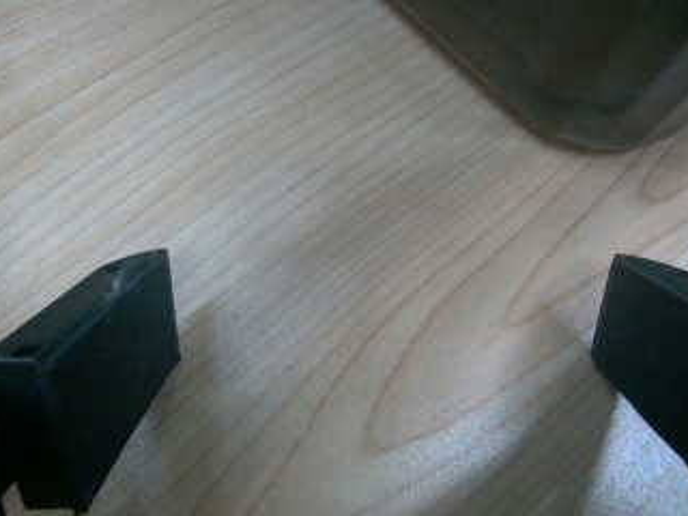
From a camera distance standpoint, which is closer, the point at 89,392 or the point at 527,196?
the point at 89,392

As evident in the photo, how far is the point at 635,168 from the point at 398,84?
66 mm

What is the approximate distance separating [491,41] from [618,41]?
34 mm

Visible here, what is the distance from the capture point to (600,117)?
10.9 centimetres

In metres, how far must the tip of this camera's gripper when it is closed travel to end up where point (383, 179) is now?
0.027

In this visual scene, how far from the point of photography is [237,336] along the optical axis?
0.099 meters

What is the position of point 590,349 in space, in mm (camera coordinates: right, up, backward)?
(52, -19, -99)

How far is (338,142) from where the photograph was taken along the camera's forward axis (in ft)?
0.399

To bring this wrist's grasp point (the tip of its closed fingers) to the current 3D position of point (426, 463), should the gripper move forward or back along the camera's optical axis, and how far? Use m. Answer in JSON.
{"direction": "back", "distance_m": 0.025}

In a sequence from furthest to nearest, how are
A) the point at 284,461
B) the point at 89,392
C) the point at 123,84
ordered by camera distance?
the point at 123,84 → the point at 284,461 → the point at 89,392

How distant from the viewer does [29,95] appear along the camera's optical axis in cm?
12.8

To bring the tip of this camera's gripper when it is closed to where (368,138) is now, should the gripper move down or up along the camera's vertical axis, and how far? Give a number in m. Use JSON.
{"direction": "up", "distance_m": 0.039}

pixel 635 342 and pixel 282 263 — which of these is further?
pixel 282 263

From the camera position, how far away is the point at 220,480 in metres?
0.087

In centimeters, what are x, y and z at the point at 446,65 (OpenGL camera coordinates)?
(2.9, 5.5, -13.4)

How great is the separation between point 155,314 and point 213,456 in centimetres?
3.0

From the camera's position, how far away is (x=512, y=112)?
0.416ft

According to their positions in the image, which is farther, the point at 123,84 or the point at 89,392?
the point at 123,84

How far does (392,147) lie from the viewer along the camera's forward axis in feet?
0.398

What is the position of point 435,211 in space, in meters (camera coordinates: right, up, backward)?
(0.022, 0.011, -0.113)

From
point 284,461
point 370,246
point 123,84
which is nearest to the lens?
point 284,461

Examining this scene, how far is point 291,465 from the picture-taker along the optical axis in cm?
8.8

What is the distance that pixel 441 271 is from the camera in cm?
10.6

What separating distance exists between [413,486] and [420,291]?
39mm

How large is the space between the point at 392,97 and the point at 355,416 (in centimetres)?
8.4

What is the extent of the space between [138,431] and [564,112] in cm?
12.1

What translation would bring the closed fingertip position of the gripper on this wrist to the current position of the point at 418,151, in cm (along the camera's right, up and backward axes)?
(1.0, 3.5, -0.7)
